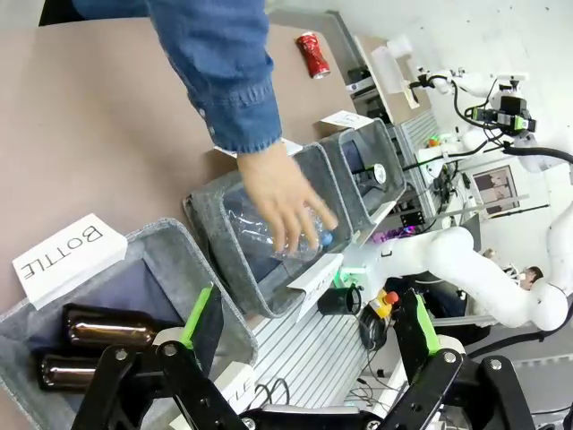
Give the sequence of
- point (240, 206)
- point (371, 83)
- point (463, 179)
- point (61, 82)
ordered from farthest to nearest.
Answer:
1. point (463, 179)
2. point (371, 83)
3. point (240, 206)
4. point (61, 82)

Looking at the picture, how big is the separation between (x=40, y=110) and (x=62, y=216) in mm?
154

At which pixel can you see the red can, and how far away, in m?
(312, 55), 0.803 m

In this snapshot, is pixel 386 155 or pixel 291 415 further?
pixel 386 155

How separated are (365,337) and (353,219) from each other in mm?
537

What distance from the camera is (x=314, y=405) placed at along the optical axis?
81.6 cm

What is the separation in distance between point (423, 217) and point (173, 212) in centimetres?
179.2

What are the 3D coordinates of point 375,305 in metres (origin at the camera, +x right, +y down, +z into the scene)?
(0.301, 0.290, 1.053)

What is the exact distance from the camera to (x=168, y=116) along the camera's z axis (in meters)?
0.499

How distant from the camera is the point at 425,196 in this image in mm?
1876

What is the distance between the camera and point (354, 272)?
0.957m

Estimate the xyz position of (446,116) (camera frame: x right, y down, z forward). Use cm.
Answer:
(148.0, -95.4, 267.0)

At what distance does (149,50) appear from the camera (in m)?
0.481

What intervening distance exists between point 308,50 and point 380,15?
2.756 metres

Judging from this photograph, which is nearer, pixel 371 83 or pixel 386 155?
pixel 386 155

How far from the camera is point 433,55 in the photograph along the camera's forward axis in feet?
8.848

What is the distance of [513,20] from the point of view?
2.032 m

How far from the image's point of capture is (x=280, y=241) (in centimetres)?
43.8
